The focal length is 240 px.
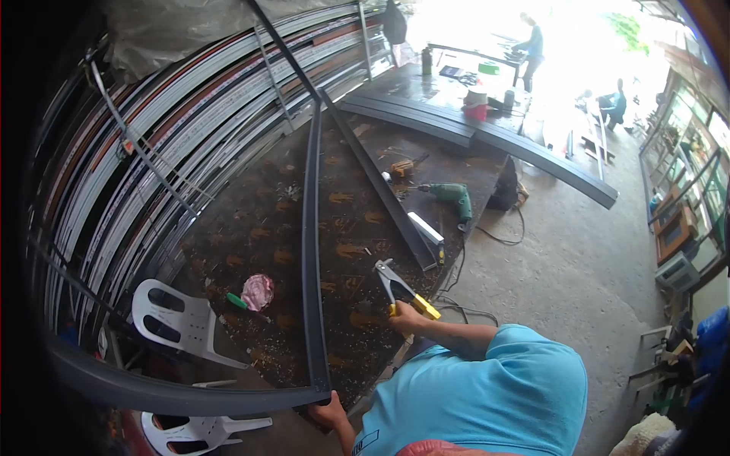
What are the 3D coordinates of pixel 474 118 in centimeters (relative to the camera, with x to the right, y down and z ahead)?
(46.5, -55.5, 108.6)

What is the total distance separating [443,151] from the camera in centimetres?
105.6

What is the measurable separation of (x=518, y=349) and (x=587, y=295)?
1721 millimetres

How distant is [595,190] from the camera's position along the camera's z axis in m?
0.825

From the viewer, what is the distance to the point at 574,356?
0.161 meters

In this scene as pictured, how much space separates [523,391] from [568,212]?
210.4cm

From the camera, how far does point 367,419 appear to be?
289 millimetres

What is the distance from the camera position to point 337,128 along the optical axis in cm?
125.3

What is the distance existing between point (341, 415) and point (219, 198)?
128.9 cm

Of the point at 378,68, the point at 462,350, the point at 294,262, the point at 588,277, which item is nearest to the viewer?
the point at 462,350

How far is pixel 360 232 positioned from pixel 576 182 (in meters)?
1.076

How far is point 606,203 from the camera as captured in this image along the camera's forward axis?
80.7cm

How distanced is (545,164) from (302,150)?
127.2 cm

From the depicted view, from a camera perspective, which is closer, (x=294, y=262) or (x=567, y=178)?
(x=294, y=262)

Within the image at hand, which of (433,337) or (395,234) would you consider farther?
(395,234)

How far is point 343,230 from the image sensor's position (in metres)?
0.853

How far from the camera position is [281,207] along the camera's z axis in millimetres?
960

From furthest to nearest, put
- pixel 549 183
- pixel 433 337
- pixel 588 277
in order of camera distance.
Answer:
pixel 549 183 > pixel 588 277 > pixel 433 337

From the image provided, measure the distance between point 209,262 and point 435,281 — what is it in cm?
95.2

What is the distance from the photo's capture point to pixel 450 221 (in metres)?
0.822

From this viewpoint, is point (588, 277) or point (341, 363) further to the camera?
point (588, 277)

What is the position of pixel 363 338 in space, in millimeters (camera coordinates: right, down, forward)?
(-68, 337, 629)

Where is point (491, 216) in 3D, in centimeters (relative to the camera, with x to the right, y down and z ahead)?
(80.8, -6.0, 167.6)
